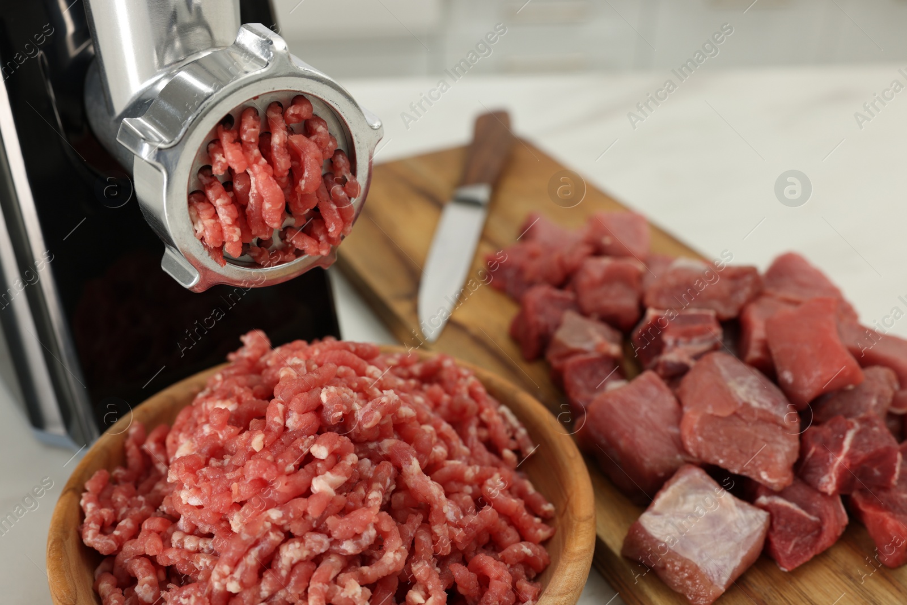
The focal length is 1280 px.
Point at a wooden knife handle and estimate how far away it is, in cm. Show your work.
Pixel: (488, 149)
Opposite edges: (474, 184), (501, 111)
Span in pixels = √((501 − 474)² + (184 − 111)²) = 78 px
Actual span ≈ 5.5 cm
Depth = focal length × actual span / span in pixels = 1280 × 5.5 / 78 = 90.3 cm
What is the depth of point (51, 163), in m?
0.60
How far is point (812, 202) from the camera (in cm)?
90.3
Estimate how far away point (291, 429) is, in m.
0.55
